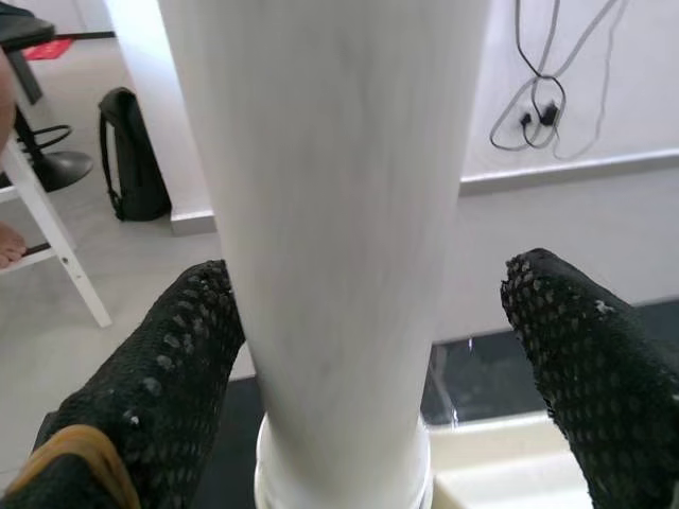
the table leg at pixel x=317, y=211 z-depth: 5.7 cm
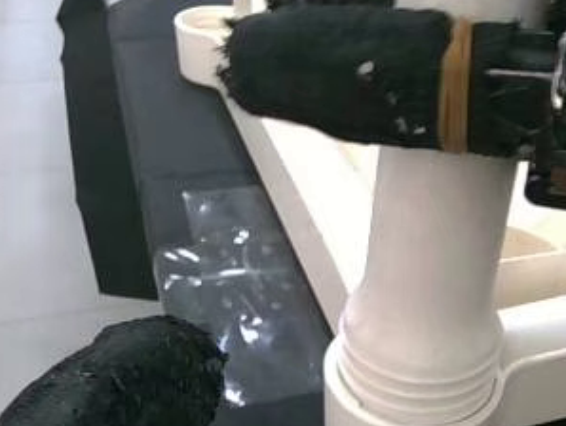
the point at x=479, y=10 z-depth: 15.1 cm
